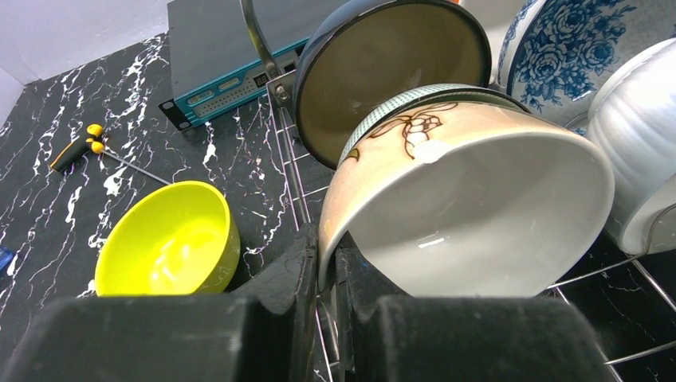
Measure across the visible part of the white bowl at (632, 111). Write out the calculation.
Actual size ≈ 9.2 cm
Edge pixels: (631, 60), (631, 254)
Size in the image = 254 - 60 = 194 px
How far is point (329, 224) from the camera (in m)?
0.117
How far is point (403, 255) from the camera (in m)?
0.174
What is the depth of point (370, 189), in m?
0.107
